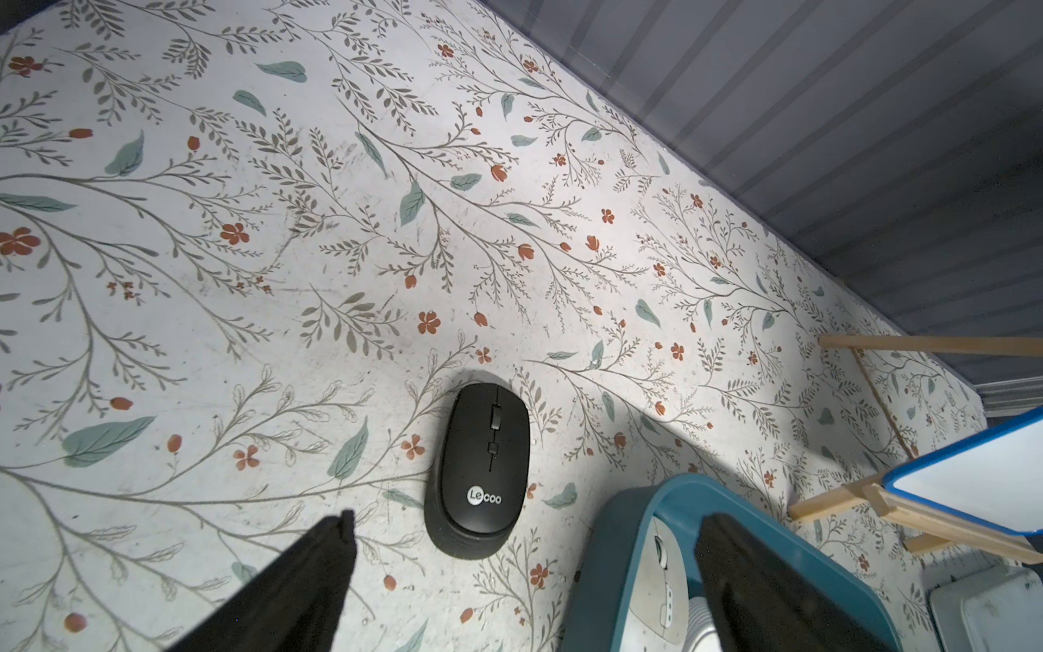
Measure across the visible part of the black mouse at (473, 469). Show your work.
Actual size: about 5.8 cm
Edge pixels: (435, 458), (527, 486)
Size in pixels = sqrt((527 - 435)^2 + (486 - 458)^2) = 96 px
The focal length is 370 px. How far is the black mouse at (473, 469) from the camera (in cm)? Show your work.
Depth = focal length * actual size / size in pixels = 370 * 5.8 / 96 = 22.4 cm
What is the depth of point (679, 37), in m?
0.390
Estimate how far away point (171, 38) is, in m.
0.249
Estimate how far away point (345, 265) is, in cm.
25.0
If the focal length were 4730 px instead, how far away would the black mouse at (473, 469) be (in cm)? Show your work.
Depth = focal length * actual size / size in pixels = 4730 * 5.8 / 96 = 285.8 cm
